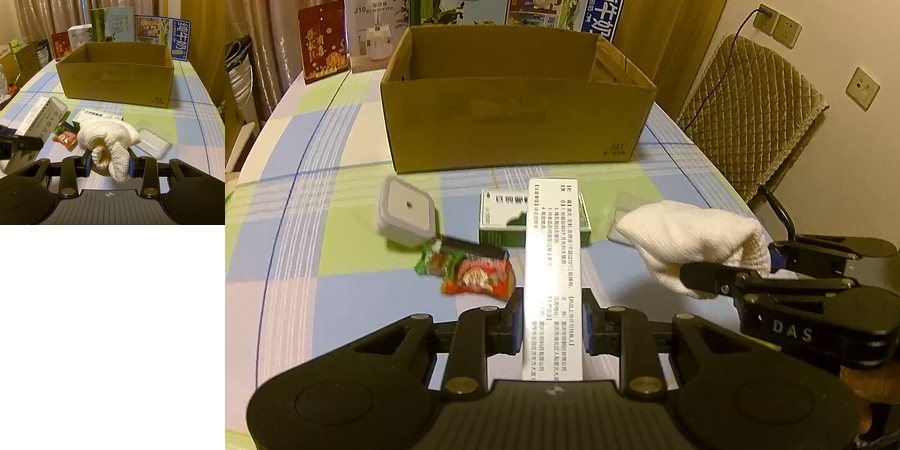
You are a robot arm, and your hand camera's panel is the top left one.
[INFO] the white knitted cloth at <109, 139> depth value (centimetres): 11.0
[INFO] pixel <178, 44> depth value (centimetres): 59.4
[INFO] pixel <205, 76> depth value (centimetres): 76.3
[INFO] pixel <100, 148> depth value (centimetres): 11.6
